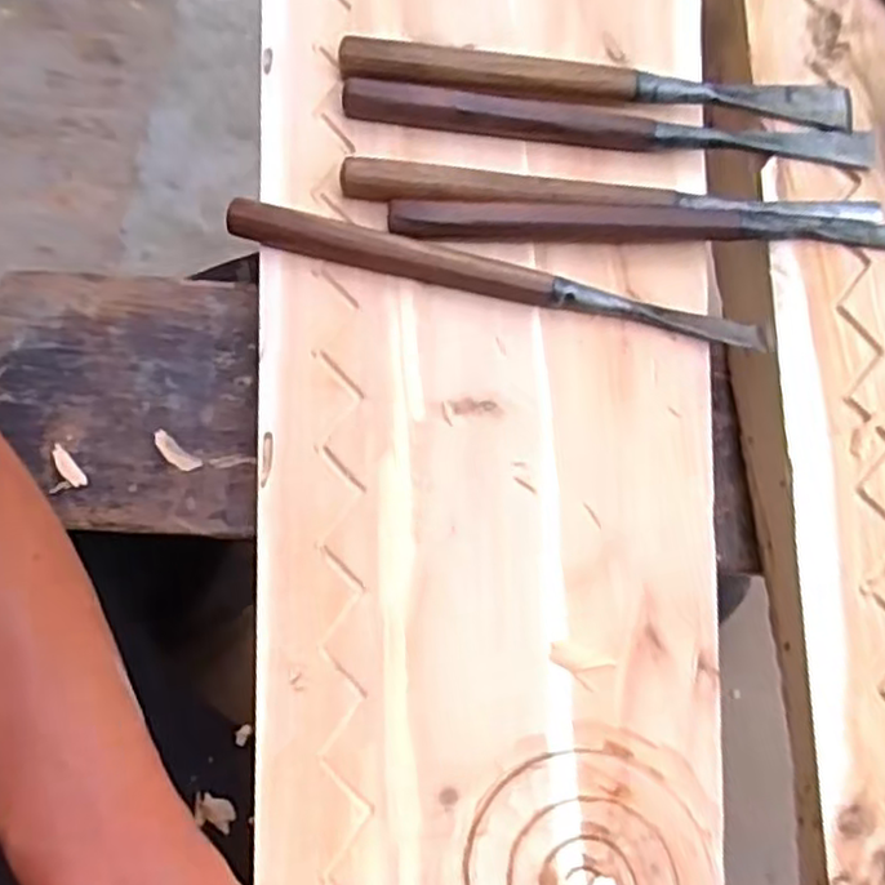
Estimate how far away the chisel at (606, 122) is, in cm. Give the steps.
Opposite edges: (341, 99), (874, 156)
True size ≈ 25.7 cm
Size in pixels = √((874 − 341)² + (156 − 99)²) = 536 px
Focal length ≈ 850 px
Depth = focal length × true size ÷ size in pixels = 850 × 25.7 ÷ 536 = 40.8 cm
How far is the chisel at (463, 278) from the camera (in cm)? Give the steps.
Opposite edges: (226, 216), (765, 339)
True size ≈ 25.5 cm
Size in pixels = √((765 − 226)² + (339 − 216)²) = 553 px
Depth = focal length × true size ÷ size in pixels = 850 × 25.5 ÷ 553 = 39.2 cm
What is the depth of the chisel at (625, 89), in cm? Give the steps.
Opposite edges: (337, 57), (853, 112)
True size ≈ 25.8 cm
Size in pixels = √((853 − 337)² + (112 − 57)²) = 519 px
Depth = focal length × true size ÷ size in pixels = 850 × 25.8 ÷ 519 = 42.3 cm
